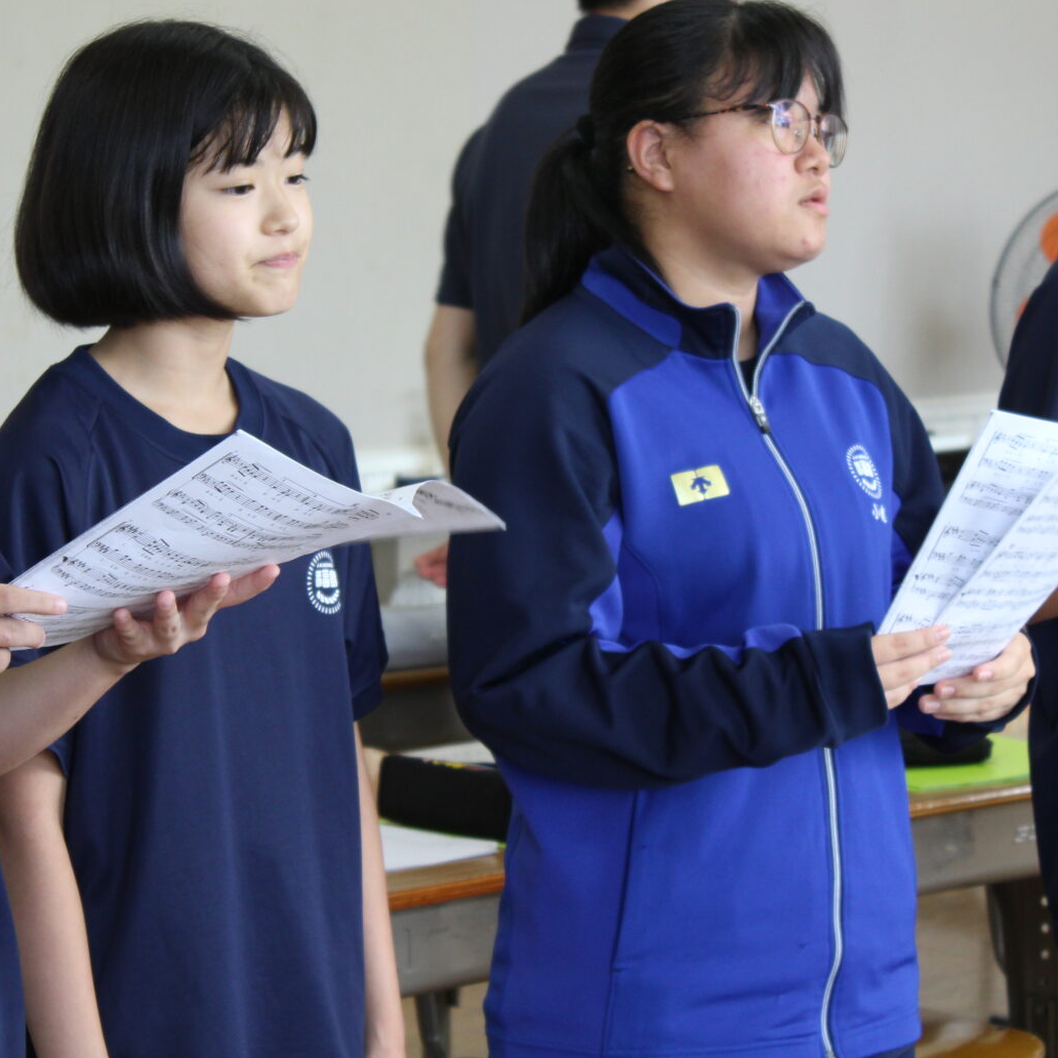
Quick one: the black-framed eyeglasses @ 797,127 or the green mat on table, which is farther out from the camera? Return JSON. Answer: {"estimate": "green mat on table"}
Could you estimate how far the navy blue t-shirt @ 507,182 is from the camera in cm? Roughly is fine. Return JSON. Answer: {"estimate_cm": 262}
